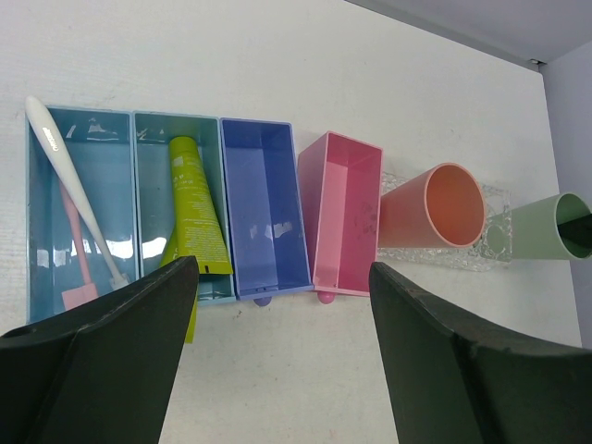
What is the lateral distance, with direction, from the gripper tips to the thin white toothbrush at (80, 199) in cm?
16.9cm to the left.
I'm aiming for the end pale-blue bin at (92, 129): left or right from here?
Left.
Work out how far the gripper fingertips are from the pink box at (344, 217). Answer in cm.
~31.5cm.
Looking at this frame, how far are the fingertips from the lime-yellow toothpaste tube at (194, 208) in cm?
~18.6cm.
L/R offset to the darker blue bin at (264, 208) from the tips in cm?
3.2cm to the left.
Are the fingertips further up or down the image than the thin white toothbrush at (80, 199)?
Down.
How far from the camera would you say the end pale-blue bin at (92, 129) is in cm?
~31.7cm.
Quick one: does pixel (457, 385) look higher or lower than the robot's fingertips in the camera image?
Lower.
